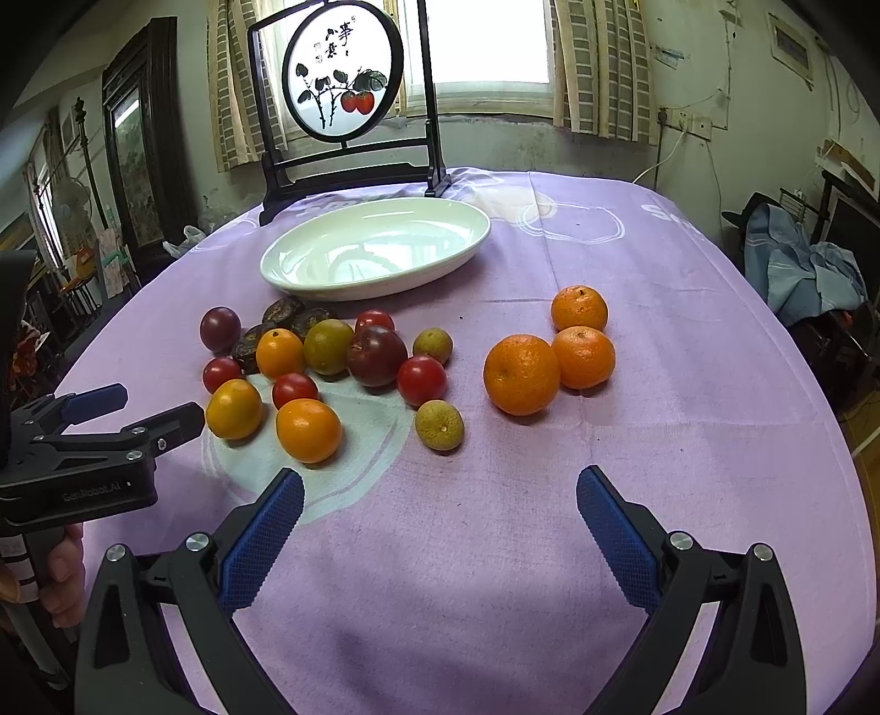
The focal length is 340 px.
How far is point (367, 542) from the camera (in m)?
0.14
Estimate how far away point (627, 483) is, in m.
0.15
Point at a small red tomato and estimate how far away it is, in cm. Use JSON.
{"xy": [419, 375], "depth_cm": 19.2}
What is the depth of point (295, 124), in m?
0.94
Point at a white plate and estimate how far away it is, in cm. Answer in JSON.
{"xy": [386, 247], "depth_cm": 36.7}
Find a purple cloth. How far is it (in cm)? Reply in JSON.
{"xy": [456, 584], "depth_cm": 12.8}
